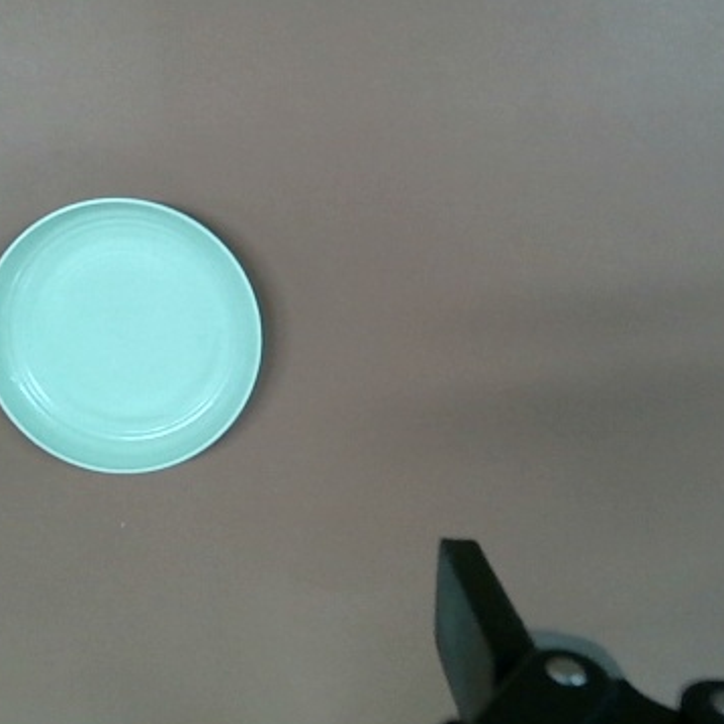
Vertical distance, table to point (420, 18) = 0.0 centimetres
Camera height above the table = 55.8 centimetres
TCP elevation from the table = 40.6 centimetres
